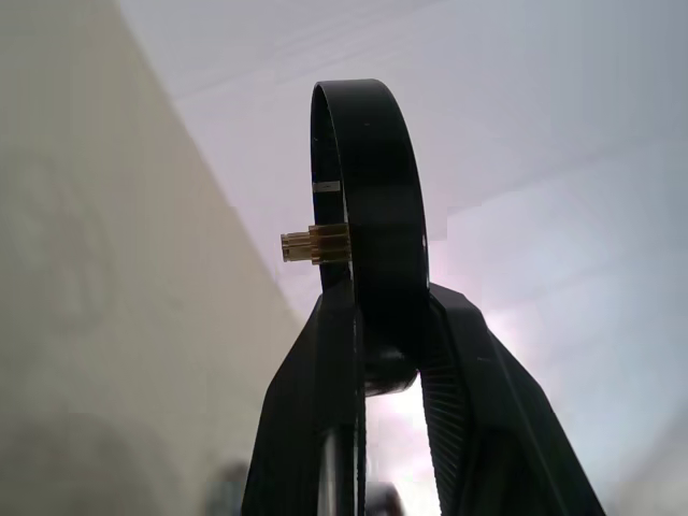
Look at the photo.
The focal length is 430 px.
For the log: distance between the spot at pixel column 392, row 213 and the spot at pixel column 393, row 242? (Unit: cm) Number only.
0.6

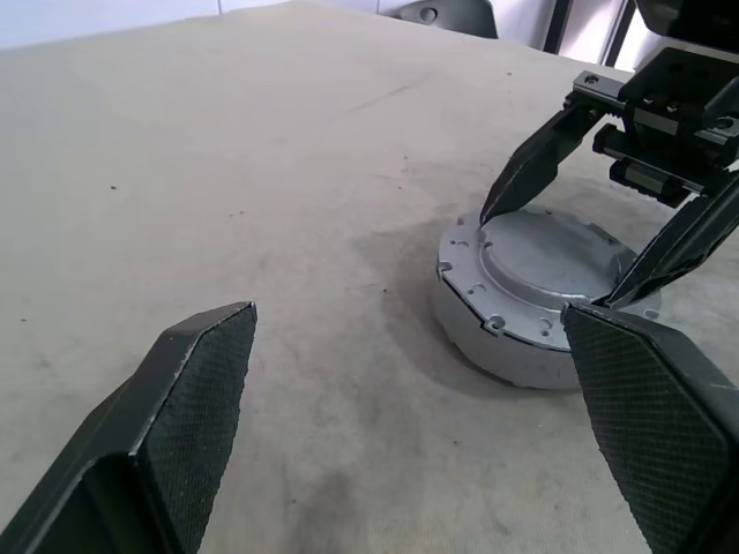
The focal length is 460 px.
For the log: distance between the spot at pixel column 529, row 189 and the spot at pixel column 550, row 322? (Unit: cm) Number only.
7.7

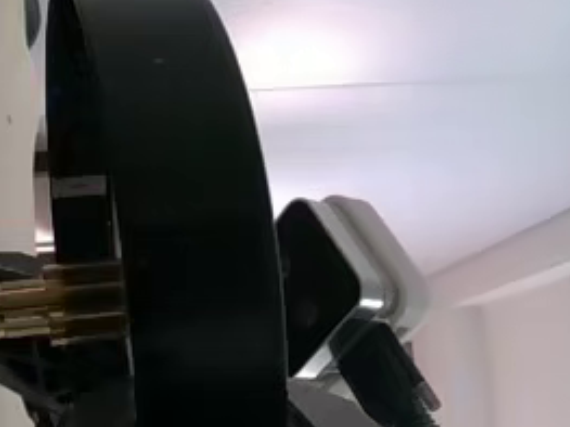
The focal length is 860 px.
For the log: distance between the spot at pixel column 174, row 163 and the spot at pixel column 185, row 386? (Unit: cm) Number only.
2.3

